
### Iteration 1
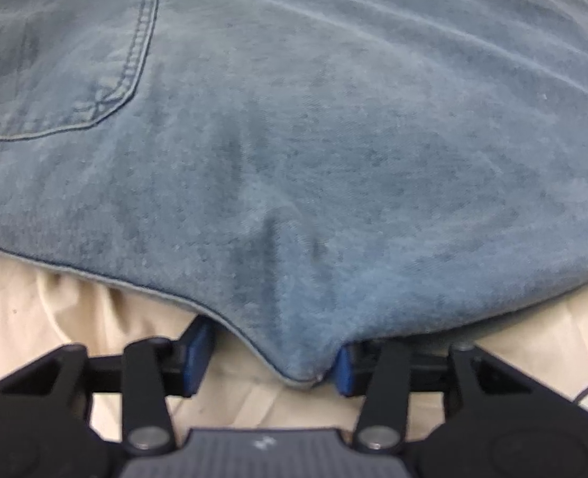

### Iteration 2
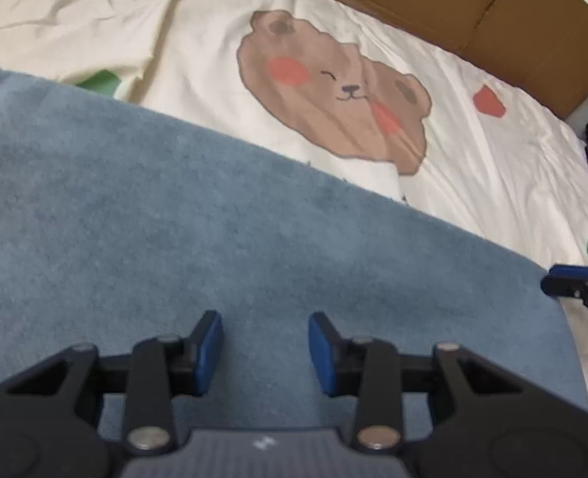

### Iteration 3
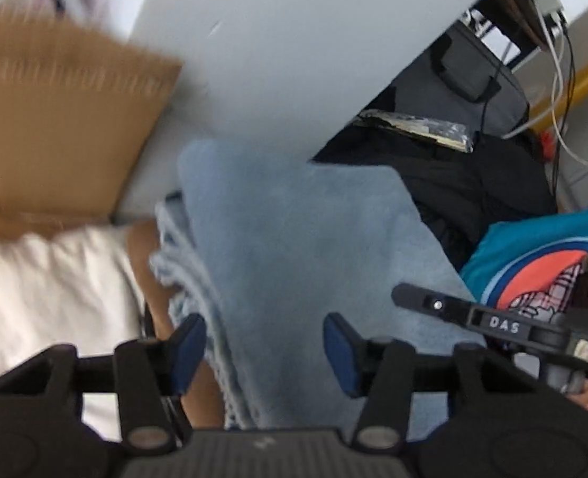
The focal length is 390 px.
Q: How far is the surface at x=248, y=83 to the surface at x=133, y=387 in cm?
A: Approx. 24.0cm.
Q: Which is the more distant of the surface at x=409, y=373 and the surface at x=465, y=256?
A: The surface at x=465, y=256.
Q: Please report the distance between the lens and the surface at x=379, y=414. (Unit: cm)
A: Approx. 6.7cm.
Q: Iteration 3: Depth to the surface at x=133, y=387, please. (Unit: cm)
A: Approx. 7.3cm.
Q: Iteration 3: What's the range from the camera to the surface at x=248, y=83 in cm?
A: Approx. 26.5cm.
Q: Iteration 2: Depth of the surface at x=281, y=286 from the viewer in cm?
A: Approx. 18.5cm.
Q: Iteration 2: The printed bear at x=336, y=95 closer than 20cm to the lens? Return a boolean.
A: False
